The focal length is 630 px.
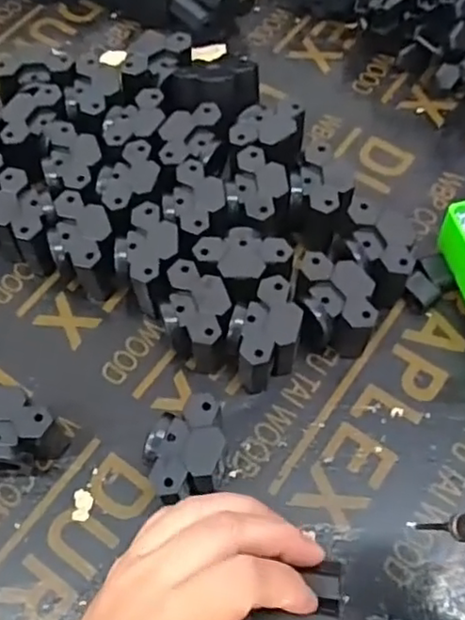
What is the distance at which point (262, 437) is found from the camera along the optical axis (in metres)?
0.36

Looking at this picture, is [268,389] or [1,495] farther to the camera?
[268,389]

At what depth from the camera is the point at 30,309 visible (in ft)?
1.33

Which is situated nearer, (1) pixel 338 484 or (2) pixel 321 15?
(1) pixel 338 484

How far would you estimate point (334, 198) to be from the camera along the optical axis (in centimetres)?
39.7

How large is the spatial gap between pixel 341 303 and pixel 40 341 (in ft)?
0.62

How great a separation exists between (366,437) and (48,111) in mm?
304

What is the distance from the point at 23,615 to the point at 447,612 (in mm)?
221

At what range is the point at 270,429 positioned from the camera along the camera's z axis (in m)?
0.37

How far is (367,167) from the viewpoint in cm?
46.2

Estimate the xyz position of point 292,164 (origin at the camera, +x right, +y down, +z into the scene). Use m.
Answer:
(0.038, -0.092, 0.413)

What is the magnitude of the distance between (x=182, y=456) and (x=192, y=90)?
26.8cm

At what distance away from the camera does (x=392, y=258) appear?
376 millimetres

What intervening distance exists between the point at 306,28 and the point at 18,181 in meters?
0.28

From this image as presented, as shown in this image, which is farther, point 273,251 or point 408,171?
point 408,171

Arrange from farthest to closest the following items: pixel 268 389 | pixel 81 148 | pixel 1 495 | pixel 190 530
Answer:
pixel 81 148 → pixel 268 389 → pixel 1 495 → pixel 190 530

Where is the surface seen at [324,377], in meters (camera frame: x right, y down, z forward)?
(0.056, 0.042, 0.384)

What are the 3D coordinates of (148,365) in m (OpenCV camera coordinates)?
(-0.053, 0.035, 0.386)

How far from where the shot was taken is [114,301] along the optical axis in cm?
40.9

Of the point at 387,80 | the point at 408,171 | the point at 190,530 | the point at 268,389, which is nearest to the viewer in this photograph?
the point at 190,530

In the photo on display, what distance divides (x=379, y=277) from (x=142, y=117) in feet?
0.63

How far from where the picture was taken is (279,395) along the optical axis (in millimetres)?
378

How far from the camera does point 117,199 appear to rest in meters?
0.40
